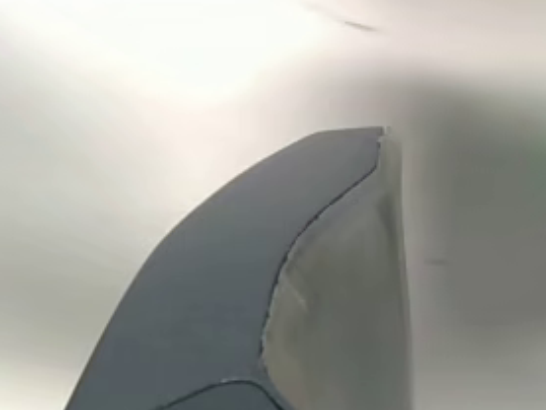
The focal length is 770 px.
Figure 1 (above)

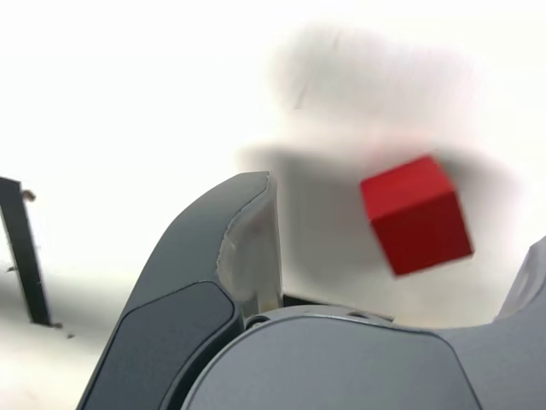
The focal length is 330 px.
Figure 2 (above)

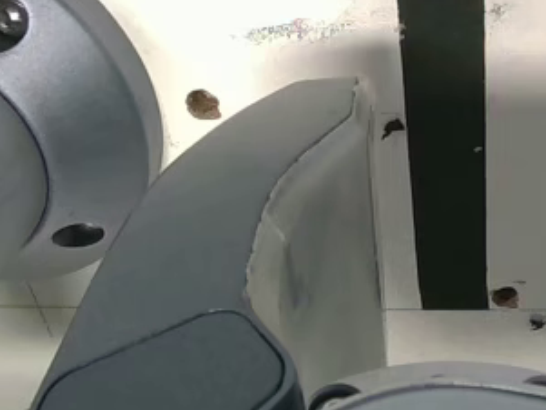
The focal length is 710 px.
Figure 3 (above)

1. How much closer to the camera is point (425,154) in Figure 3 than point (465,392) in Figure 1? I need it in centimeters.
8.6 cm
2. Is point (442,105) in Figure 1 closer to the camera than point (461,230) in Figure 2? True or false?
false
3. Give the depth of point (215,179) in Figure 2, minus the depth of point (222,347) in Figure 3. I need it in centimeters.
12.2 cm
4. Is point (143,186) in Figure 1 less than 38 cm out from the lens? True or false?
true
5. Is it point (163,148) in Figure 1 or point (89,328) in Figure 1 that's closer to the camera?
point (163,148) in Figure 1
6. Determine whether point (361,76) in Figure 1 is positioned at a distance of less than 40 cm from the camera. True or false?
true
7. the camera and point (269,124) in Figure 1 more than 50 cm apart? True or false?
false
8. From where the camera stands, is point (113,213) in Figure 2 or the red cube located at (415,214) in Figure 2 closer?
the red cube located at (415,214) in Figure 2
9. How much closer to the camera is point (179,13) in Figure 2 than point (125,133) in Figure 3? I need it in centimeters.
2.8 cm
